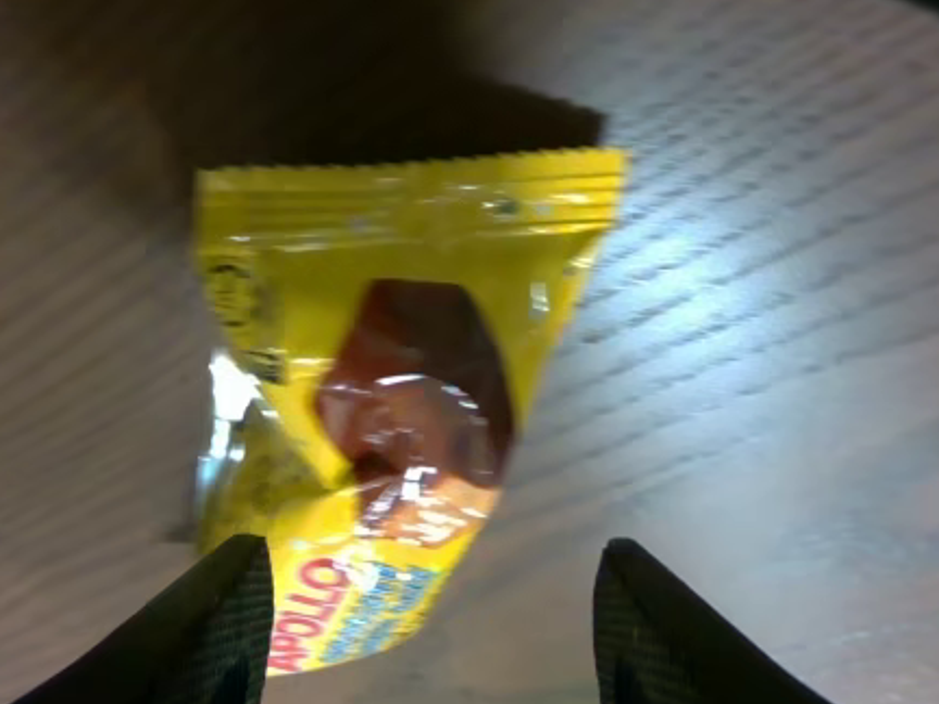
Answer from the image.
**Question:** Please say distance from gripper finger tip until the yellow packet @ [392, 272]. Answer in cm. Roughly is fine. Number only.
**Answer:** 4

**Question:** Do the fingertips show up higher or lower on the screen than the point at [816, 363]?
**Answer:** lower

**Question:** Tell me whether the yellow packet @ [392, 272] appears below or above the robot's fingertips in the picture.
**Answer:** above

